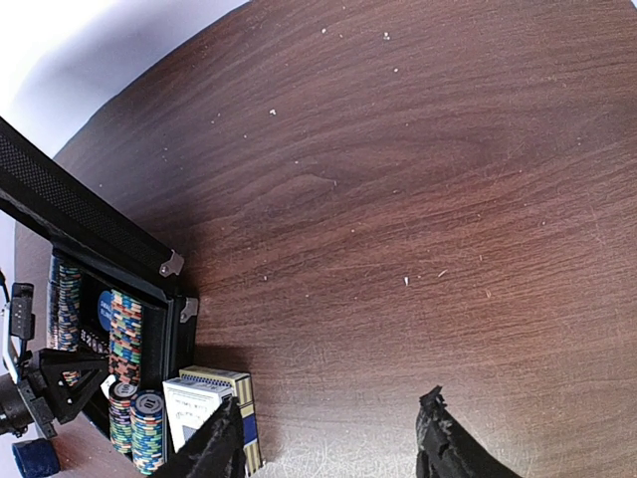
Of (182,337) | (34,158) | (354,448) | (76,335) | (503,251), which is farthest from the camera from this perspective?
(76,335)

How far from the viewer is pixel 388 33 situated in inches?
9.04

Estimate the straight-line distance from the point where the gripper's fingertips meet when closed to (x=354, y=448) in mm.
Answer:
154

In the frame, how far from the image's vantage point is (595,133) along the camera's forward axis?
0.534 feet

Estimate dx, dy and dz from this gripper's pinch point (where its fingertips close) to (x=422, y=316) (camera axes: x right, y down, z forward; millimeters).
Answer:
(61, -5, 111)

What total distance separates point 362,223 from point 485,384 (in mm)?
134

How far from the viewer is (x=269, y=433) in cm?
24.0

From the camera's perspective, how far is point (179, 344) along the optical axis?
0.855 ft

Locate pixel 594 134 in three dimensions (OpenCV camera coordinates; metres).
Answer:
(0.176, -0.066, 0.163)

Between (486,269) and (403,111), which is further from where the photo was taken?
(403,111)

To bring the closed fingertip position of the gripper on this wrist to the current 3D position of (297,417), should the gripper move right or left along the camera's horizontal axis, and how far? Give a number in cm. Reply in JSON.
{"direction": "left", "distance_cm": 2.2}

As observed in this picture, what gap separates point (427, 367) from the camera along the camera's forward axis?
0.197m

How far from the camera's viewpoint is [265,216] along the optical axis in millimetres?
258

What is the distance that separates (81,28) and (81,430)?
0.575 m

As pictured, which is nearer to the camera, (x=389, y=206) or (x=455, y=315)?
(x=455, y=315)

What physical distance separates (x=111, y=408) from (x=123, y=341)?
0.084 m

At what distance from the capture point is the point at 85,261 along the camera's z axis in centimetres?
31.8

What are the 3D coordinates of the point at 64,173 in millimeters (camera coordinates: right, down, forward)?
(-152, -37, 155)

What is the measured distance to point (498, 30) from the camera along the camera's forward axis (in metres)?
0.193

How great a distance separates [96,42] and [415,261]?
43.1 centimetres

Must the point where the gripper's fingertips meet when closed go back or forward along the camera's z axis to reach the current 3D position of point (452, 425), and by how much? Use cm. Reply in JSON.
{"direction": "back", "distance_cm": 2.1}

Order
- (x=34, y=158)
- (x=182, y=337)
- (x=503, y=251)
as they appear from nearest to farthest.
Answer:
(x=34, y=158), (x=503, y=251), (x=182, y=337)

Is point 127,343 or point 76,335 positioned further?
point 76,335

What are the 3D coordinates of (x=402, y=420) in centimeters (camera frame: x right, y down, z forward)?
(5.3, 12.3, 19.9)

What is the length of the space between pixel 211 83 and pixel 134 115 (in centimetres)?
13.7

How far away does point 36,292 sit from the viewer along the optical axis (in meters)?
0.474

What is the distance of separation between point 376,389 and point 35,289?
0.647 meters
